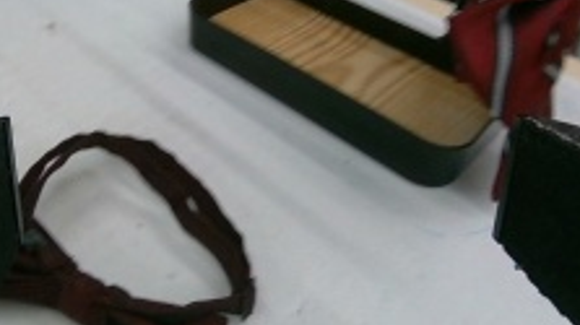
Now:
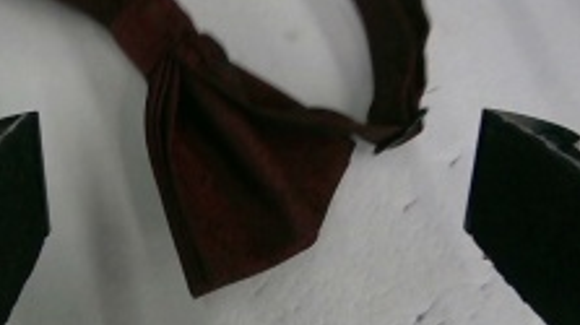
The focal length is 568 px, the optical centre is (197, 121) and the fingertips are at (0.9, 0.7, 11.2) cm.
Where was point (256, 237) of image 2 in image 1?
out of view
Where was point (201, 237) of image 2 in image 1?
out of view
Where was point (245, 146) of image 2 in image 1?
out of view
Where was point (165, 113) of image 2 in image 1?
out of view
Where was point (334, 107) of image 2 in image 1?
[206, 299]
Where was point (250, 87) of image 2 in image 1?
[151, 306]
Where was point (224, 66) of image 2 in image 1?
[129, 298]
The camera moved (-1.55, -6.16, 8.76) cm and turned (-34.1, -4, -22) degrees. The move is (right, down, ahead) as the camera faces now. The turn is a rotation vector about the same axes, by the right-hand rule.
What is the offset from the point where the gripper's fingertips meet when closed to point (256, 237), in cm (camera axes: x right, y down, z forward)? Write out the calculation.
Match in image 1: out of view, so can't triangulate
Depth by eye ≈ 12.6 cm
Right of the camera = (x - centre x) × depth / focal length = (256 - 197) × 12.6 / 568 = 1.3 cm
Down from the camera = (y - centre y) × depth / focal length = (237 - 121) × 12.6 / 568 = 2.6 cm
Offset = (right, down, depth) - fingertips = (1.3, 2.6, 12.6) - (0.9, 0.7, 11.2) = (0.4, 1.9, 1.4) cm
Between the fingers? no
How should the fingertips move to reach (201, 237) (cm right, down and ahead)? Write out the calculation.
Match in image 1: out of view, so can't triangulate
Depth by eye ≈ 12.4 cm
Right of the camera = (x - centre x) × depth / focal length = (201 - 197) × 12.4 / 568 = 0.1 cm
Down from the camera = (y - centre y) × depth / focal length = (237 - 121) × 12.4 / 568 = 2.5 cm
Offset = (right, down, depth) - fingertips = (0.1, 2.5, 12.4) - (0.9, 0.7, 11.2) = (-0.8, 1.8, 1.2) cm
Between the fingers? no
